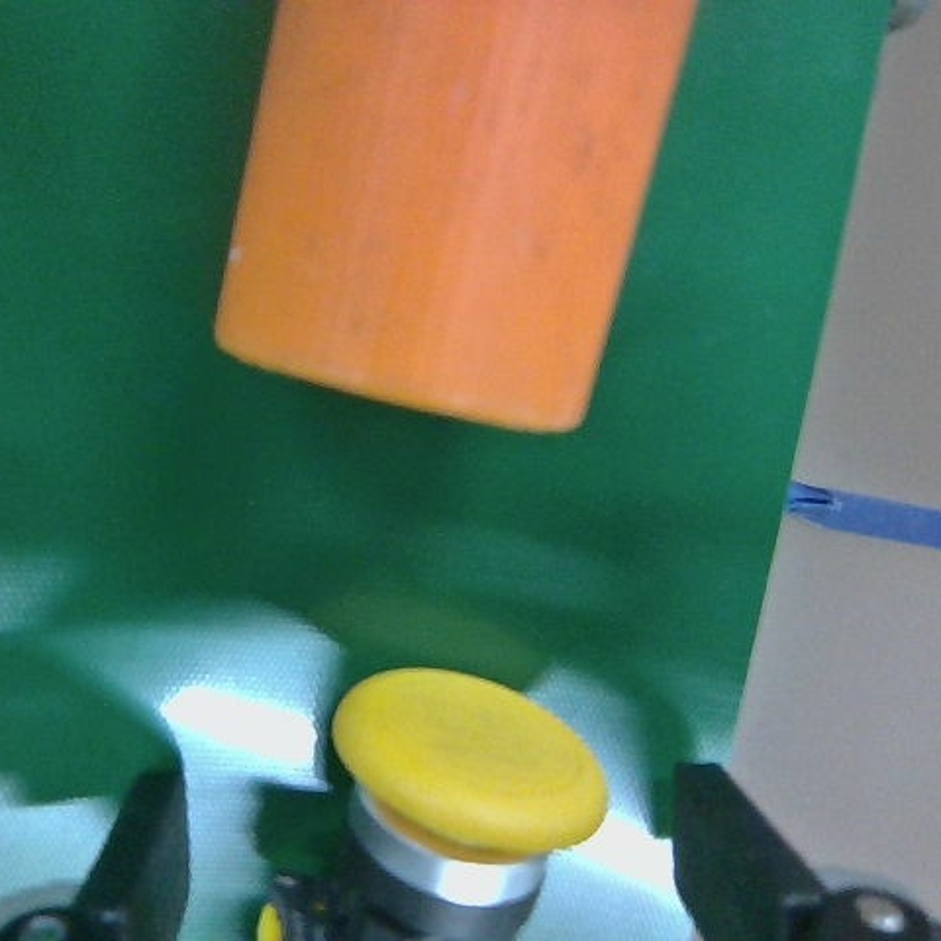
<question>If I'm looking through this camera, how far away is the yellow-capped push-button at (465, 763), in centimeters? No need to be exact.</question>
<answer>The camera is 13 centimeters from the yellow-capped push-button at (465, 763).</answer>
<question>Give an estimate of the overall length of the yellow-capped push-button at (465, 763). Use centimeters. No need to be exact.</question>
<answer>It's 4 centimeters long.</answer>
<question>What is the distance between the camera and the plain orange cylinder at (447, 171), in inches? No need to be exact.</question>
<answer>It's 4 inches away.</answer>
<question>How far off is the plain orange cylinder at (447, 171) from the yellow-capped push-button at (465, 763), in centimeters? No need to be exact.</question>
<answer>Just about 8 centimeters.</answer>
